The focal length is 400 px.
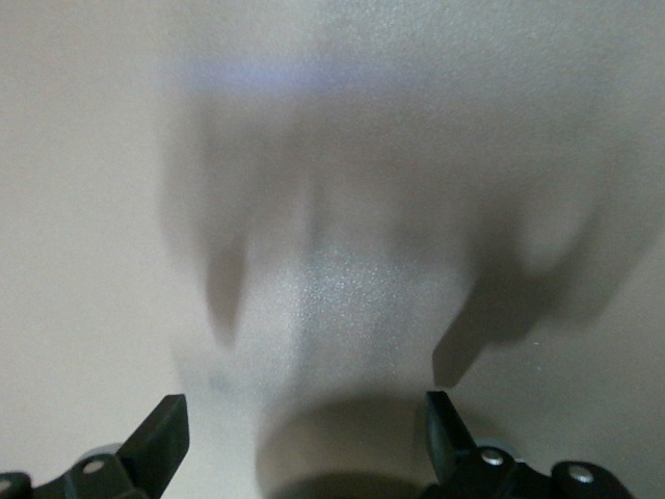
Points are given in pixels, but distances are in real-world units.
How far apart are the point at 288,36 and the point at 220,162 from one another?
4.4cm

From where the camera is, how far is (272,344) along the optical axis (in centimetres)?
16.1

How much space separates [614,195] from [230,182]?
11.8cm

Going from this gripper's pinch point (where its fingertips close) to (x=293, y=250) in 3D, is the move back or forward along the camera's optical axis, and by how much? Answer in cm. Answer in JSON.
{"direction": "back", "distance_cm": 2.3}

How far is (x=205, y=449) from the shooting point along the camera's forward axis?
0.194 meters

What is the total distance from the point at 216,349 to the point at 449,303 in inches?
3.77

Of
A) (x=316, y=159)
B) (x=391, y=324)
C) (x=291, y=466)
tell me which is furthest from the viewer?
(x=291, y=466)

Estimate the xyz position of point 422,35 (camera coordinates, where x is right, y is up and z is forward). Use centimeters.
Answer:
(2.3, 5.8, 10.7)

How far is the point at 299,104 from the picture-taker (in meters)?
0.120

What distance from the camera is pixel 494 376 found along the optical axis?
14.8cm

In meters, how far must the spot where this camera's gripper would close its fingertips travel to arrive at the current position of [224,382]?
0.038

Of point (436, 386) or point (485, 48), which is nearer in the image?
point (485, 48)

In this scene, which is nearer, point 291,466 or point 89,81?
point 89,81

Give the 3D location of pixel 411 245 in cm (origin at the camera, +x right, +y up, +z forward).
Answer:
(2.5, 0.2, 13.2)

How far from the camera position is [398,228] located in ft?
0.429

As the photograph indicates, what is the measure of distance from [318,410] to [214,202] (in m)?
0.097

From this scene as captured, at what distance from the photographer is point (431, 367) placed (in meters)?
0.151

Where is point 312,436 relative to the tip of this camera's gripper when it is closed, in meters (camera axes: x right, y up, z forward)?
(0.001, -0.023, 0.015)

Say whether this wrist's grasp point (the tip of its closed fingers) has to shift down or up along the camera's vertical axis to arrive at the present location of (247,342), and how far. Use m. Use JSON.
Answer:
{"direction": "up", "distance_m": 0.023}

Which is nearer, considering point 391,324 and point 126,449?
point 126,449

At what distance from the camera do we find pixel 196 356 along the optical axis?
17.1 centimetres

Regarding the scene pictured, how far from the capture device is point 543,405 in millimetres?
150

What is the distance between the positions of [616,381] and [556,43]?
0.374 feet

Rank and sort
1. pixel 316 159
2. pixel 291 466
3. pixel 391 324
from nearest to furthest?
1. pixel 316 159
2. pixel 391 324
3. pixel 291 466

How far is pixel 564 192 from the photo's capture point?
4.61 inches

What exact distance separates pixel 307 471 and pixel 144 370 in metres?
0.088

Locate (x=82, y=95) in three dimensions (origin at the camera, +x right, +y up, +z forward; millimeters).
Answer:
(-83, 51, 131)
